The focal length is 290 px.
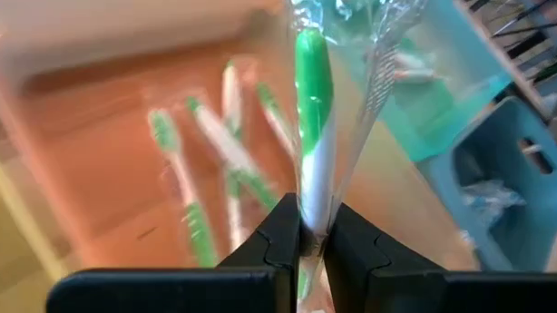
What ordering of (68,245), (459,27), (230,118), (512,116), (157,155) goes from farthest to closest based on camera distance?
1. (459,27)
2. (512,116)
3. (230,118)
4. (157,155)
5. (68,245)

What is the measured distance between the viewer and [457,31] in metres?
0.38

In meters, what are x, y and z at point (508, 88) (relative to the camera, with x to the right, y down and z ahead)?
(0.381, -0.113, 0.480)

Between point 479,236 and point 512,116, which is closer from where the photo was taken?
point 479,236

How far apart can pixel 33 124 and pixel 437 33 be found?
45.1 centimetres

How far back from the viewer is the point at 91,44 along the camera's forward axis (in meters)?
0.17

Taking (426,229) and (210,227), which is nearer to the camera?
(210,227)

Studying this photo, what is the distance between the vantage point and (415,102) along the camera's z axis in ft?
1.17

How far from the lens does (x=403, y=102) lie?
1.134 feet

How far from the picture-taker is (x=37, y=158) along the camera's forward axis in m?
0.16

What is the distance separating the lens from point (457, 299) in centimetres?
3.5

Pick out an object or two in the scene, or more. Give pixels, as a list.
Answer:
- green-and-white toothbrush [312,102]

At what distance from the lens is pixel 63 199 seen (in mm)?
159

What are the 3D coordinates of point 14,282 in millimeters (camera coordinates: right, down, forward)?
(-125, 60, 138)

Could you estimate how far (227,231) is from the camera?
18.3 cm

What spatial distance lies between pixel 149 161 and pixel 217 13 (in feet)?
0.39

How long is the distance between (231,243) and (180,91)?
0.11 m

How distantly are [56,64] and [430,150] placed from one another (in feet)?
0.81
